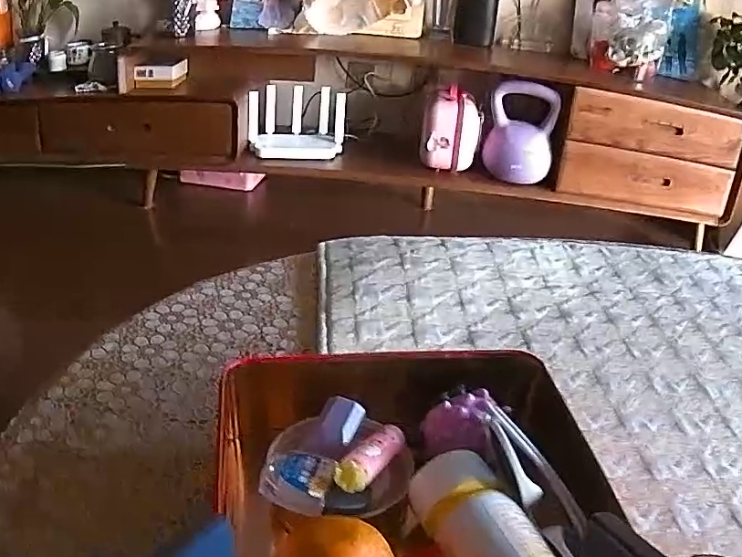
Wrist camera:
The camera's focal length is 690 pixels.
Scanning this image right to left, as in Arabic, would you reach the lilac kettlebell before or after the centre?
before
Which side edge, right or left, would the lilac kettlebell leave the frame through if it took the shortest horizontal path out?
right
